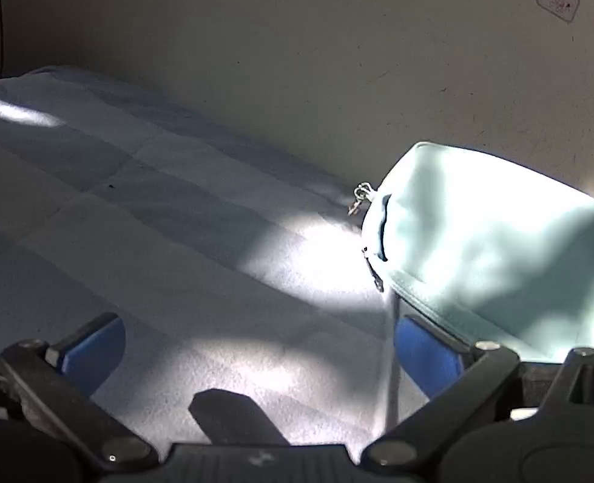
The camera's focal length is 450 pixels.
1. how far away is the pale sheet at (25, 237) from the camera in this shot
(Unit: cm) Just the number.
19.8
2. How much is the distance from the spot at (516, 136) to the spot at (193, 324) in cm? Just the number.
28.3
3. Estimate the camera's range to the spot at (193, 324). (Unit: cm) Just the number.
19.9
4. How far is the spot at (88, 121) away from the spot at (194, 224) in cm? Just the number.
13.7
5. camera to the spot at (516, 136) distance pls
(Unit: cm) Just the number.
32.6
